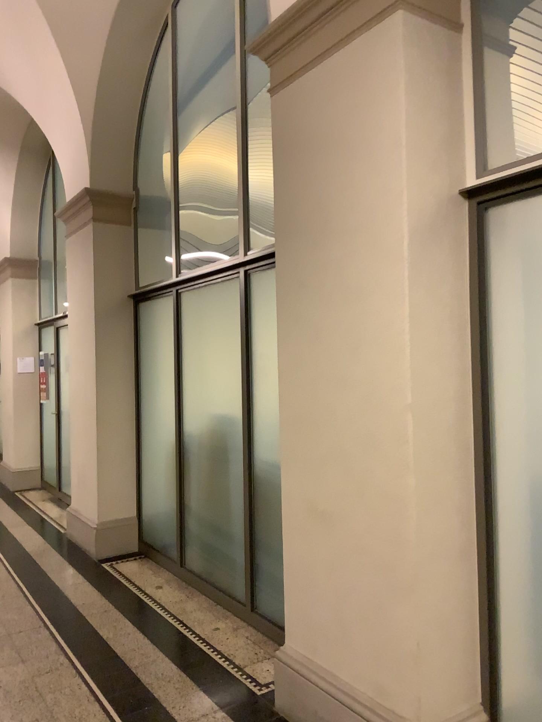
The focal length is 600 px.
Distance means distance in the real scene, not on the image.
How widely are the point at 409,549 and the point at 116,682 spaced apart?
1786mm

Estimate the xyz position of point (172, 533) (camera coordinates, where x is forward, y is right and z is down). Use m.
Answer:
(4.70, -0.76, 1.41)

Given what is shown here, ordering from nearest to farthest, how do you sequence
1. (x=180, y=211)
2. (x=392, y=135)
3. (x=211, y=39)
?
(x=392, y=135) → (x=211, y=39) → (x=180, y=211)

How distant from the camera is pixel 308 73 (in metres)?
2.55

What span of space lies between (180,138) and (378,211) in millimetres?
2663

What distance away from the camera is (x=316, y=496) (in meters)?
2.51

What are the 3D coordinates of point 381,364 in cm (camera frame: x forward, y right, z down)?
(221, 41, 4)

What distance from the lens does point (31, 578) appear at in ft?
14.4

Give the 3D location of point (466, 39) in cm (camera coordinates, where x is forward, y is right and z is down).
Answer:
(223, 73, -116)

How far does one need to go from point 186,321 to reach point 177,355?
0.84 ft

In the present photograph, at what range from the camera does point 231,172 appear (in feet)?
12.5

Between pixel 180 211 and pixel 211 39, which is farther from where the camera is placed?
pixel 180 211

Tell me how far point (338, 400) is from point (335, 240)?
640 millimetres

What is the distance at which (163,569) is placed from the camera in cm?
454

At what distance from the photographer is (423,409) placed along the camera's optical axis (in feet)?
7.01

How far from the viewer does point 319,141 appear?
249 cm

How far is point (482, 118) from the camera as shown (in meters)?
2.28

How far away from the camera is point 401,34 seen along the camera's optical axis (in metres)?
2.14

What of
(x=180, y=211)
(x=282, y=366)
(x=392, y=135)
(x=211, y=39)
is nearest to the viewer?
(x=392, y=135)

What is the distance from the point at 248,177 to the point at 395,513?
89.8 inches

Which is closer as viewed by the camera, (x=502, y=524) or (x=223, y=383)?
(x=502, y=524)

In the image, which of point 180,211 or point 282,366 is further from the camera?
point 180,211

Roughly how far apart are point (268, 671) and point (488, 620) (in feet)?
4.12
